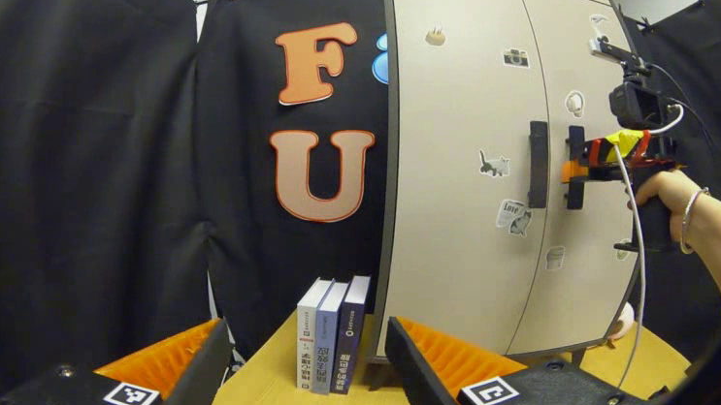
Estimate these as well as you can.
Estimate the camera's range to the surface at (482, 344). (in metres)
0.504m
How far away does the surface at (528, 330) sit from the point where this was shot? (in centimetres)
48.3cm
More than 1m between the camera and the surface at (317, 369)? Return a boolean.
false
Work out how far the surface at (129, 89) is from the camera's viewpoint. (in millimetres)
604mm
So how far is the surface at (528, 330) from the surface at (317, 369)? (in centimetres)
41.9cm
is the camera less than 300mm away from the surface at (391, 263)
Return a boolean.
false
